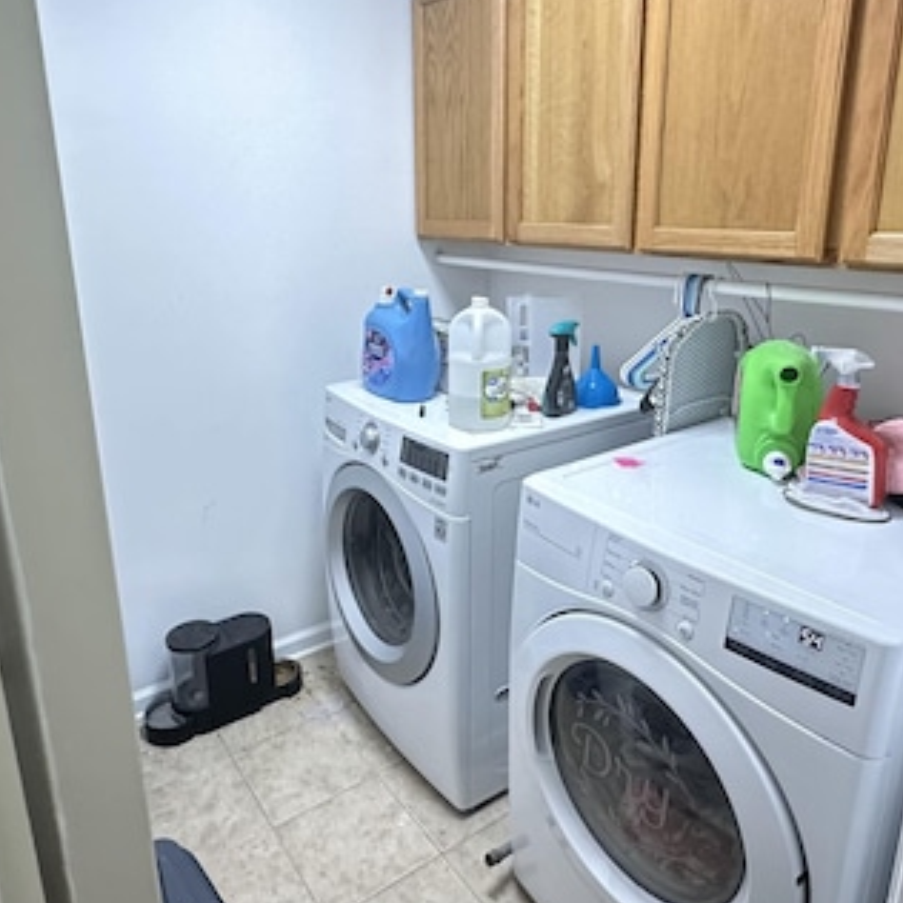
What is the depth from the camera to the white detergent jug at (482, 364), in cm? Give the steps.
Opposite edges: (477, 296), (479, 432)
Actual span across the line of sight: about 30.2 cm
Apparent span = sqrt((479 - 477)^2 + (432 - 296)^2) = 136 px
Focal length: about 730 px
Distance = focal length * actual span / apparent span = 730 * 30.2 / 136 = 162.1 cm
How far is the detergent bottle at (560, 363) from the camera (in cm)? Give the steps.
Opposite edges: (560, 321), (559, 417)
Actual span across the line of sight: about 22.6 cm
Apparent span = sqrt((560 - 559)^2 + (417 - 321)^2) = 96 px
Distance = focal length * actual span / apparent span = 730 * 22.6 / 96 = 171.9 cm
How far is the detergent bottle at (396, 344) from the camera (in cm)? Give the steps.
Opposite edges: (400, 286), (400, 403)
Actual span across the line of sight: about 29.6 cm
Apparent span = 403 - 286 = 117 px
Distance = focal length * actual span / apparent span = 730 * 29.6 / 117 = 184.7 cm
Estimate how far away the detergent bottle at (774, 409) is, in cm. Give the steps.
Opposite edges: (788, 338), (777, 480)
Actual span across the line of sight: about 26.0 cm
Apparent span = sqrt((788 - 777)^2 + (480 - 338)^2) = 142 px
Distance = focal length * actual span / apparent span = 730 * 26.0 / 142 = 133.7 cm
